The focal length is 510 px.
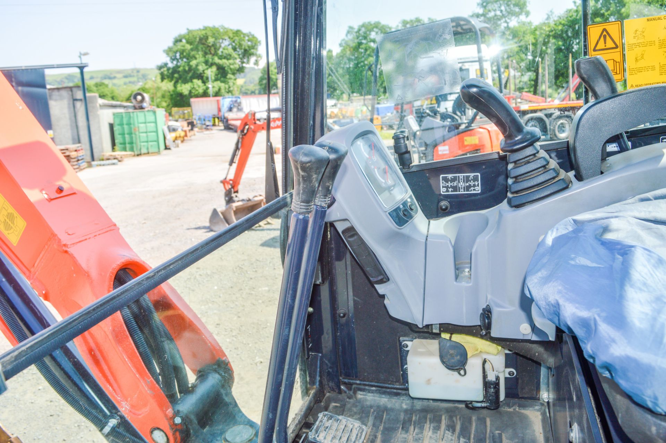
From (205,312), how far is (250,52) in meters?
62.6

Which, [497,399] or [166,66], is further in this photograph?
[166,66]

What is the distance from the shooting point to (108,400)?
1468 mm

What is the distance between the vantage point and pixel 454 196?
2057 millimetres

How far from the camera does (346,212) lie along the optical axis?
1651 millimetres

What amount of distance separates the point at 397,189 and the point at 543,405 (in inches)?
39.0

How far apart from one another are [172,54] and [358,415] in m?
62.2

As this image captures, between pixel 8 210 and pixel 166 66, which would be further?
pixel 166 66

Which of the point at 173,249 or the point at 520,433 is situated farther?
the point at 173,249

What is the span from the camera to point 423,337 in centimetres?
196

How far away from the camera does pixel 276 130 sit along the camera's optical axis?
16312 millimetres

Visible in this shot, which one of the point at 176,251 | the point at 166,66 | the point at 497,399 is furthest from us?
the point at 166,66

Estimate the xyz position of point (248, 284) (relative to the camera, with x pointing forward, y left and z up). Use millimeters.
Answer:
(4895, 817, -608)

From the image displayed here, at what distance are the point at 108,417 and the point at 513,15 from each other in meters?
1.93

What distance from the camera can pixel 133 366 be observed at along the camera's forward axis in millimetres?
1516

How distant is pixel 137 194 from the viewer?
10.6 m

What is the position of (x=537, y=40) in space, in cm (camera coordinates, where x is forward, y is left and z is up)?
(189, -76, 67)

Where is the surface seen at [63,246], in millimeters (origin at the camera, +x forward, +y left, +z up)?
(1555, 823, -75)

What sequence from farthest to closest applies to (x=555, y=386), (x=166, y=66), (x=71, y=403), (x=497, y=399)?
(x=166, y=66) > (x=497, y=399) > (x=555, y=386) > (x=71, y=403)

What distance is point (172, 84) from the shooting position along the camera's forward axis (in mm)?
55062

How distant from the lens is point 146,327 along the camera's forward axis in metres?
1.51

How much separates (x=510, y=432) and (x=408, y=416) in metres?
0.37

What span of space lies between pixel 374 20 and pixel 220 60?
5966cm
